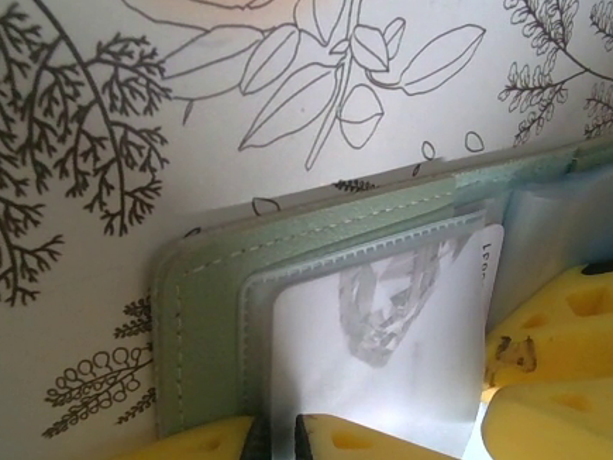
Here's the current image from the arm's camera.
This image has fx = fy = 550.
- Please report the distance between the lens and the sage-green folding card holder at pixel (x=199, y=322). Use centimetres.
- About 7.6 cm.
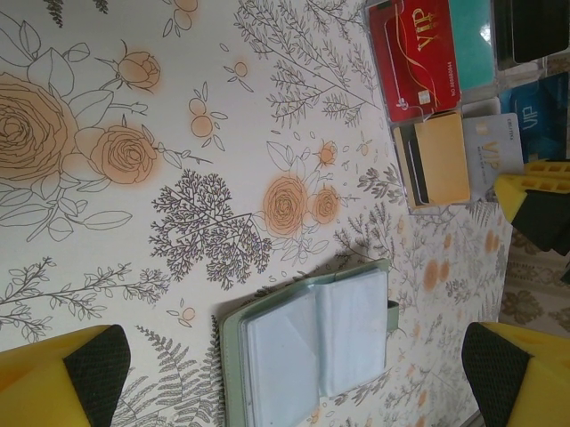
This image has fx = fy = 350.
- Please report the distance between the lens and the point at (x=70, y=213). Use centimetres.
- About 14.5 cm.
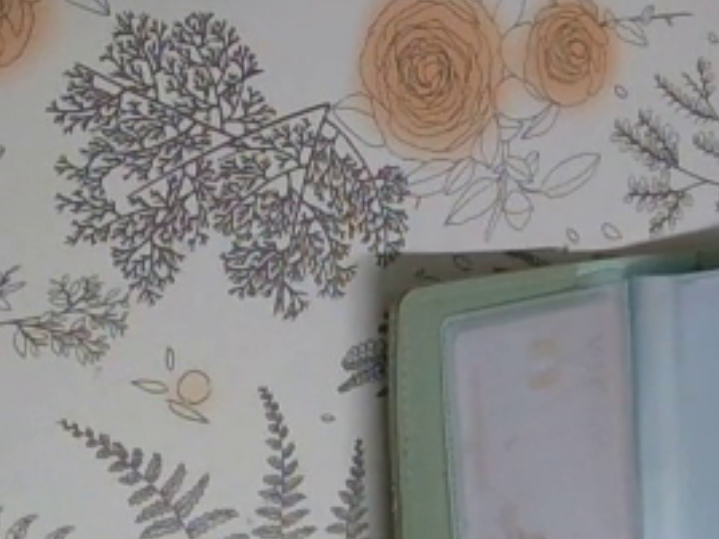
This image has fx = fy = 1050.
- Please report the distance between the lens and the point at (x=511, y=443). Use centimetres.
- About 25.6 cm.
